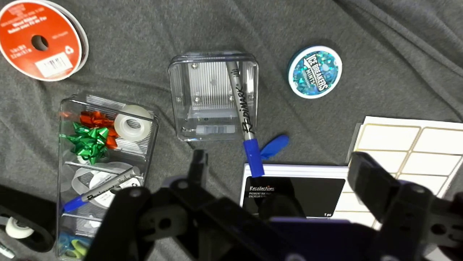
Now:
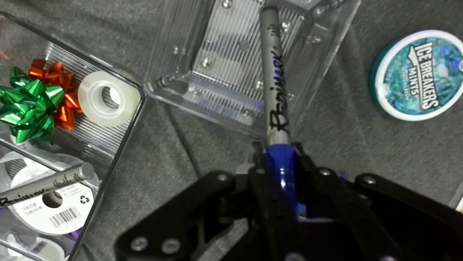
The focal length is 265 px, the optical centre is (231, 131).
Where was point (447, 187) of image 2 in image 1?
[349, 127]
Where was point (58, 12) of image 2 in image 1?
[86, 80]
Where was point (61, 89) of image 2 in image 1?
[106, 128]
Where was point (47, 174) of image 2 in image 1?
[109, 176]
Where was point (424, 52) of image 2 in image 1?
[312, 60]
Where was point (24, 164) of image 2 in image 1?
[92, 174]
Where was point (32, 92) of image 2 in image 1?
[92, 136]
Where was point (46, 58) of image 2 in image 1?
[86, 109]
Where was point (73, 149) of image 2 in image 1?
[116, 157]
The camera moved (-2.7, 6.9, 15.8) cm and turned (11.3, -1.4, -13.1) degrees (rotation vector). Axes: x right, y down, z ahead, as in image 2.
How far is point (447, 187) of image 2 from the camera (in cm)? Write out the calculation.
In image 1: (349, 127)
Lens distortion: small
Corrected for the turn = (349, 127) rotated by (-11.3, 1.4, 13.1) degrees = (352, 209)
Shift in x = 352 - 447 = -95 px
Pixels from centre = 352 - 231 = 121 px
Depth = (focal length * move right - pixels from centre * move ahead) / shift = (265 * (-2.7) - 121 * 15.8) / (-95) = (-715.5 - 1911.8) / (-95) = -2627.3 / (-95) = 27.7 cm
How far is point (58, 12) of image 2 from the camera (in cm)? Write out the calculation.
In image 1: (86, 80)
Lens distortion: small
Corrected for the turn = (86, 80) rotated by (-11.3, 1.4, 13.1) degrees = (107, 103)
Shift in y = 103 - 12 = 91 px
Pixels from centre = 103 - 131 = -28 px
Depth = (focal length * move down - pixels from centre * move ahead) / shift = (265 * 6.9 - (-28) * 15.8) / 91 = (1828.5 - (-442.4)) / 91 = 2270.9 / 91 = 25.0 cm
